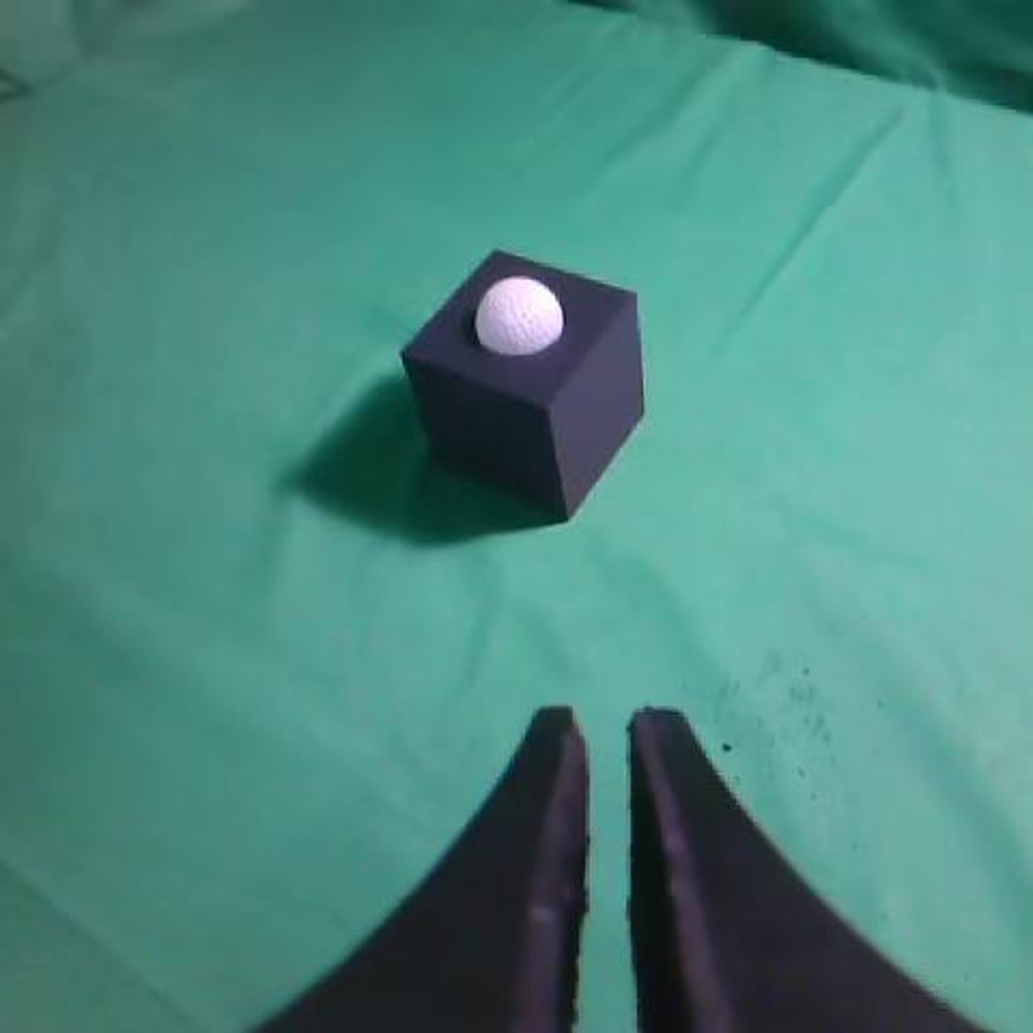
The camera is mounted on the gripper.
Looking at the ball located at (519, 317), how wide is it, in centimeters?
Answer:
3.8 cm.
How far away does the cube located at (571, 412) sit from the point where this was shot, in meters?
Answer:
0.467 m.
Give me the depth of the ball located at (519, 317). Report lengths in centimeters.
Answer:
46.5 cm.
